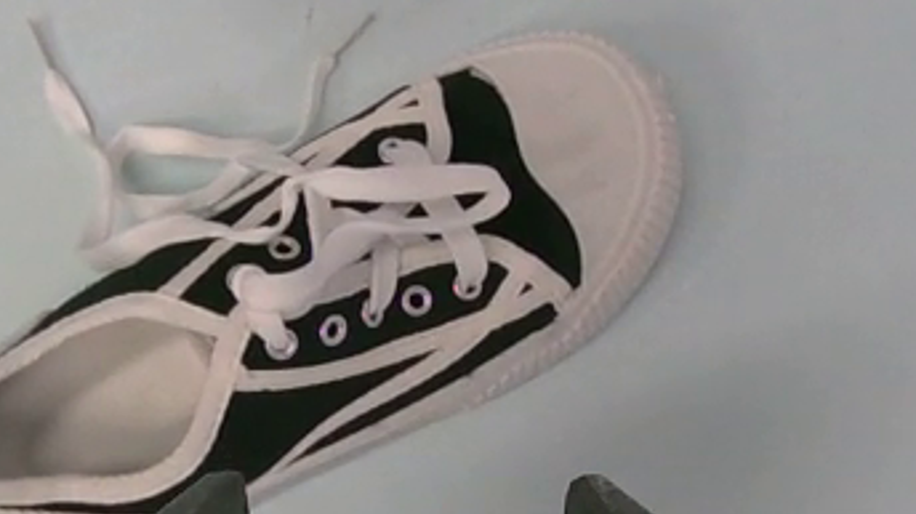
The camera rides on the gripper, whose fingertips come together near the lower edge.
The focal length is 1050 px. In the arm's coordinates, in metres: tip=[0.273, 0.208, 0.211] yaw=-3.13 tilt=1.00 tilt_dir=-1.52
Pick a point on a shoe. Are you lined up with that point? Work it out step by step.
Shoe: pixel (350, 288)
Going straight down, the gripper lands at: (444, 492)
Gap right in the picture ≈ -0.022 m
Gap up in the picture ≈ 0.055 m
Picture right, in the arm's axes = (cos(yaw), sin(yaw)) = (cos(-3.13), sin(-3.13)) = (-1.000, -0.012)
Picture up, in the arm's axes = (-sin(yaw), cos(yaw)) = (0.012, -1.000)
Move = gap right × picture right + gap up × picture up = -0.022 × (-1.000, -0.012) + 0.055 × (0.012, -1.000) = (0.023, -0.055) m
Goal = tip + move = (0.273, 0.208) + (0.023, -0.055) = (0.296, 0.153) m
Distance to move = √(0.023² + (-0.055)²) = 0.060 m
Lined up (within 0.02 m)? 0.060 ≥ 0.02, so no
